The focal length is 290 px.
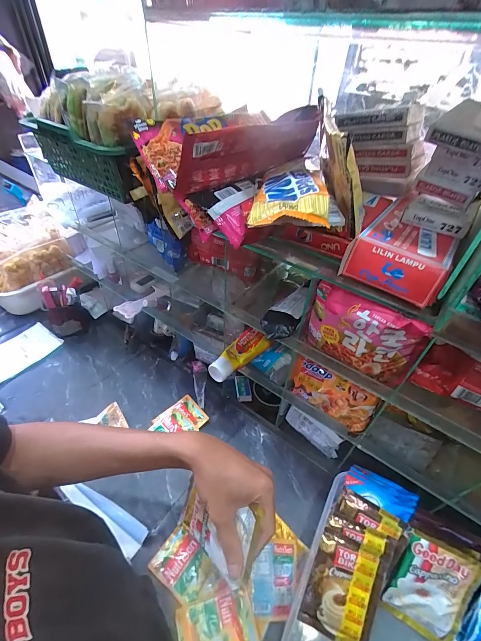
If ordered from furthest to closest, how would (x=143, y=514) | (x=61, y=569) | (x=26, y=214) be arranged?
(x=26, y=214) > (x=143, y=514) > (x=61, y=569)

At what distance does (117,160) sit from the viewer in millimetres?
389

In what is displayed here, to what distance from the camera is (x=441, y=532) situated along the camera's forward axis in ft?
1.336

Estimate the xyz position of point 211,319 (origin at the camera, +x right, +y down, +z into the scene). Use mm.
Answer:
(-67, -2, 670)

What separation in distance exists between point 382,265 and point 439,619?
46.5 cm

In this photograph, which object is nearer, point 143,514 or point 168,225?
point 168,225

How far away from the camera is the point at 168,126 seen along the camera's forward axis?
39.4 cm

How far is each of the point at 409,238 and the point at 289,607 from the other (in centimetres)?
49.0

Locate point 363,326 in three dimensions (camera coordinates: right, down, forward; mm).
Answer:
(135, 7, 325)

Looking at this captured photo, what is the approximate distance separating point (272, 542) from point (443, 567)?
223 millimetres

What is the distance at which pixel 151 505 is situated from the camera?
0.481 metres

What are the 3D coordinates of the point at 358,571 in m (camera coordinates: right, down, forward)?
(0.156, 0.332, 0.390)

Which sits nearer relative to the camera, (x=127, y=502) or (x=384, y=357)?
(x=384, y=357)

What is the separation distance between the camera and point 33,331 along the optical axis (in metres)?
0.713

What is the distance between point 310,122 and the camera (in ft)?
1.317

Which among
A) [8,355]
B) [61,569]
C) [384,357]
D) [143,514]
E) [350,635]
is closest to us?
[61,569]

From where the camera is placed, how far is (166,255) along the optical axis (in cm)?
54.4

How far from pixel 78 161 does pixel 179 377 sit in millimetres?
440

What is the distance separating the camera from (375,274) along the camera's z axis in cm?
30.0

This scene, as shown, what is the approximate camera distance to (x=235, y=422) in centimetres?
59.6

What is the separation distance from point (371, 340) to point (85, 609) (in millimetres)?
362

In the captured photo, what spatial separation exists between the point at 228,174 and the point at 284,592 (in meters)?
0.564

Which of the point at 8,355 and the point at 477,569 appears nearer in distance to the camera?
the point at 477,569
